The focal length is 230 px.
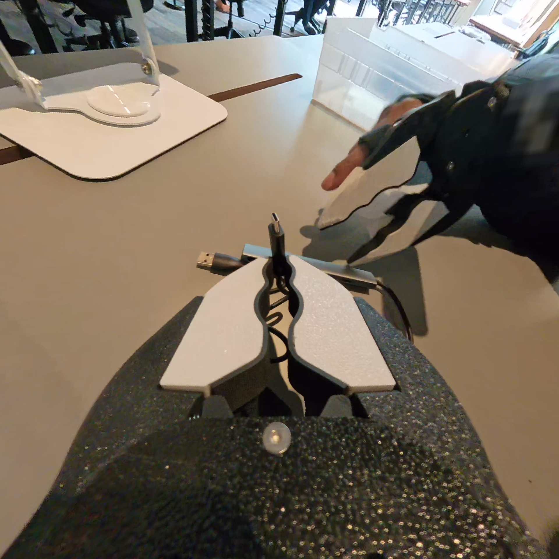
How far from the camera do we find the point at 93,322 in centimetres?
15.5

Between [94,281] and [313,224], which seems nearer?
[94,281]

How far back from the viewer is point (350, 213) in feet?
0.629

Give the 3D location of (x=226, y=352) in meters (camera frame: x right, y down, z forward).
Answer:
(-0.016, 0.022, 0.072)

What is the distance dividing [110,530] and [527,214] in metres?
0.448

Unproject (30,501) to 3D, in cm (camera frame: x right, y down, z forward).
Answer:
(-11.6, 10.4, 10.9)

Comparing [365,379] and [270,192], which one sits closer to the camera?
[365,379]

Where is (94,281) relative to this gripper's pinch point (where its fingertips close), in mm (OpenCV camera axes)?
(-133, 13, 26)

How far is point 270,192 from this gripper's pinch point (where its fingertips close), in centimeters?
15.3

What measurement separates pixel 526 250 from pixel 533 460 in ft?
0.973

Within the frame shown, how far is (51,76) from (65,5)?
2.933 meters

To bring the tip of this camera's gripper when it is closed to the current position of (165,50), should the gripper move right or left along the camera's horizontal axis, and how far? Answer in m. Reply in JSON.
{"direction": "left", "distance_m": 0.190}

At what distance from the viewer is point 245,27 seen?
287.8cm

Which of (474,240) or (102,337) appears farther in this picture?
(474,240)

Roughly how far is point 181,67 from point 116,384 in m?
0.492

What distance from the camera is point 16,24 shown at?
5.772 feet

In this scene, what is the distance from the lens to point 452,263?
283 mm

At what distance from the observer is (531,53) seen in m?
3.176

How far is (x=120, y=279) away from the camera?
6.85 inches

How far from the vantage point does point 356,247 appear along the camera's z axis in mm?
255

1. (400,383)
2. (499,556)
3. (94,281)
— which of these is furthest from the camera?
(94,281)

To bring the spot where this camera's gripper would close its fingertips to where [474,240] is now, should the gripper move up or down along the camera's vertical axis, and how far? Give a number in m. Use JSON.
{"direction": "up", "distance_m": 0.042}

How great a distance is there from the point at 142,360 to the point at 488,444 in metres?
0.248

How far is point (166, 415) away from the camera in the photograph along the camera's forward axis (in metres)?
0.056

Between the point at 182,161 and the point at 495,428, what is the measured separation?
14.94 inches

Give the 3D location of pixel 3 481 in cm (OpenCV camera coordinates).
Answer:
(-13.0, 9.5, 11.1)

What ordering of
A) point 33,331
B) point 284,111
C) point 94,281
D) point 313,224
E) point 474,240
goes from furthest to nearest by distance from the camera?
point 284,111
point 474,240
point 313,224
point 94,281
point 33,331
